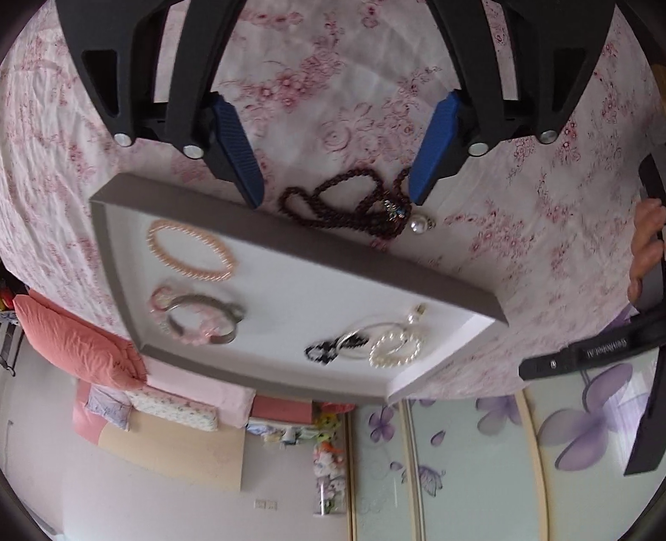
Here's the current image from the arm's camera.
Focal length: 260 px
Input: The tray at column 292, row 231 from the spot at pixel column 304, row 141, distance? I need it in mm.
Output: 51
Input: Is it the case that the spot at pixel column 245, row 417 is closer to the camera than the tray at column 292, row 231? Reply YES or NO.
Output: NO
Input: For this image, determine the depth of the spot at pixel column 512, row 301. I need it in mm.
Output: 223
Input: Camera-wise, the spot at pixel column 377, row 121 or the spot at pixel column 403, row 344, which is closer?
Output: spot at pixel column 377, row 121
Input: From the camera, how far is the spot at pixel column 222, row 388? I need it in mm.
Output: 1139
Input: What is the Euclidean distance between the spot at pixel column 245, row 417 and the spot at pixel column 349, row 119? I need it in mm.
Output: 1829
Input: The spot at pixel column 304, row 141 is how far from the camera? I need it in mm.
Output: 125
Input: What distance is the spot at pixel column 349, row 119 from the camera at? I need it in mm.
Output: 117
